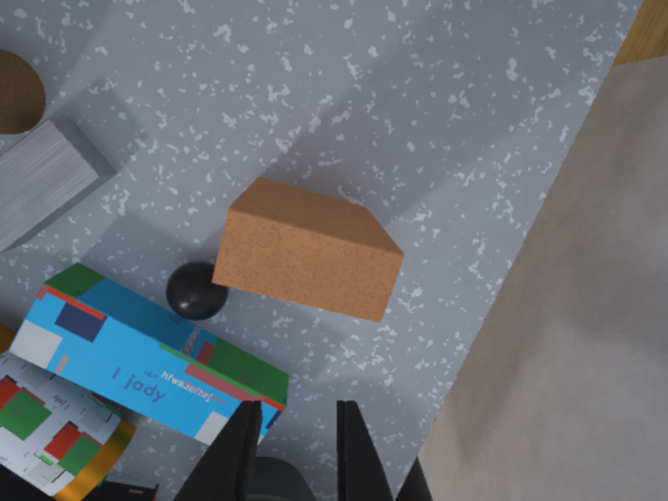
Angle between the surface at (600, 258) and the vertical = 0 deg
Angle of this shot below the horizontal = 73 deg
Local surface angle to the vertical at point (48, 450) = 64 deg
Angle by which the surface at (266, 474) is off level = 67 deg
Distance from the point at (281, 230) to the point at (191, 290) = 12.1 cm
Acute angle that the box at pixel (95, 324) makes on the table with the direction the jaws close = 34 deg
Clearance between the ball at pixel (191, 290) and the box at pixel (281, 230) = 3.4 cm
